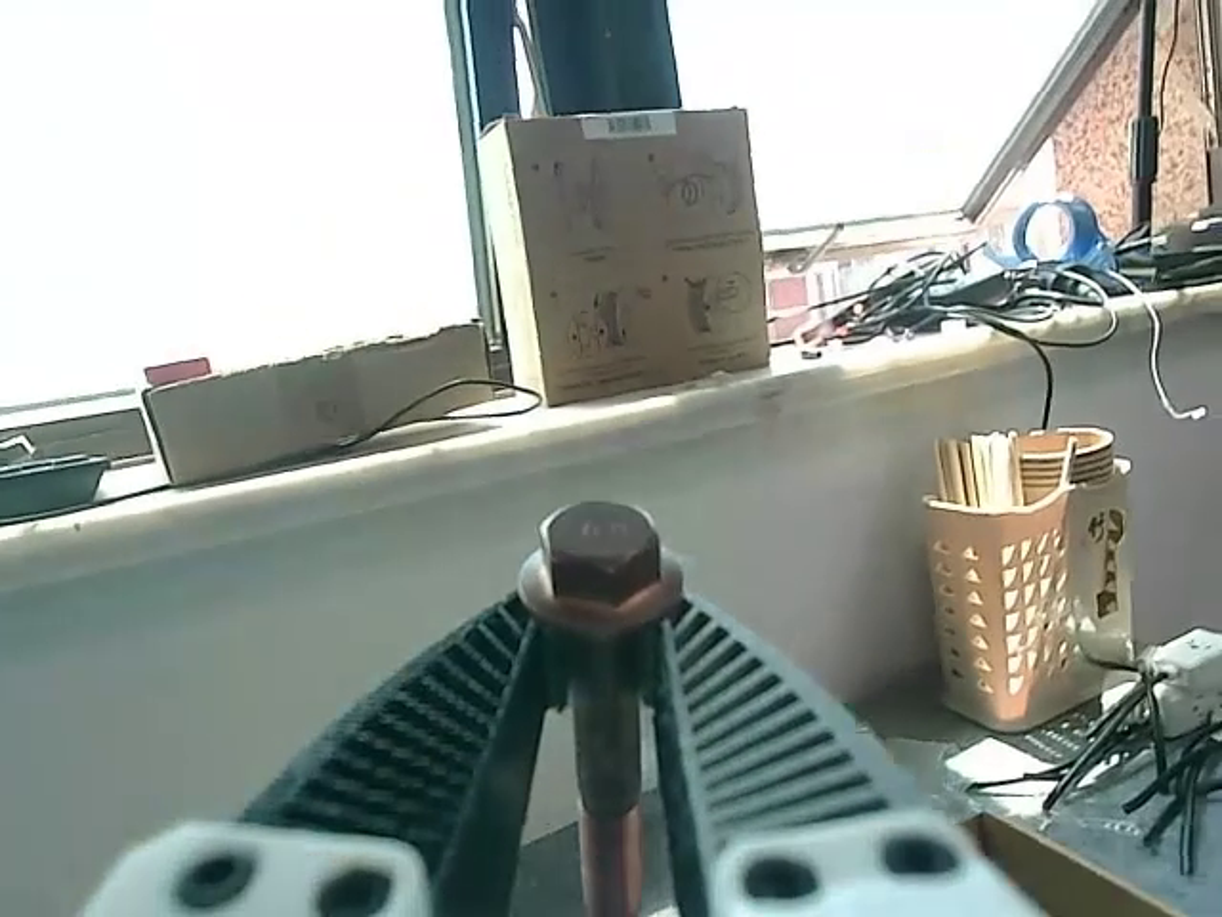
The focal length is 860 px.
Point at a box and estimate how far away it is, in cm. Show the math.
Pixel: (621, 214)
Edge pixels: (497, 265), (758, 235)
Apparent size = sqrt((758 - 497)**2 + (265 - 235)**2) = 263 px
True size ~ 19.5 cm
Depth = focal length * true size / apparent size = 860 * 19.5 / 263 = 63.8 cm
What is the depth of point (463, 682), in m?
0.100
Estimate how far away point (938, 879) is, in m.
0.071
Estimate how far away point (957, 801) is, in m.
0.530
